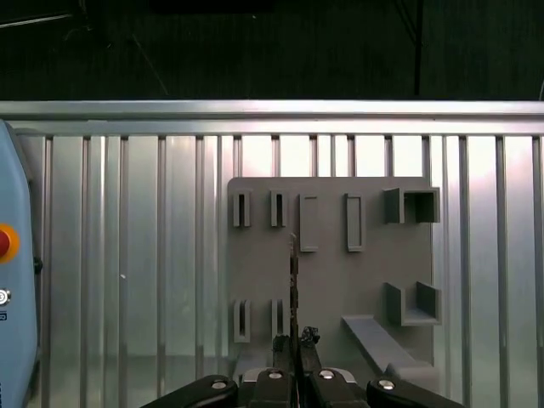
Farther one, pixel column 503, row 23 or the grey holder plate located at column 340, row 272?
Pixel column 503, row 23

Farther one, pixel column 101, row 177 or pixel column 382, row 51?
Pixel column 382, row 51

Farther one, pixel column 341, row 82 or pixel column 384, row 296?
Pixel column 341, row 82

Please determine how far apart the grey holder plate located at column 340, row 272 and pixel column 101, row 177 are.
Approximately 266 millimetres

Tell me the distance between pixel column 530, row 229 and pixel column 341, row 82.
Approximately 916 millimetres

Straight-line distance, pixel column 511, row 253 to pixel column 503, row 23?
Approximately 1217 millimetres

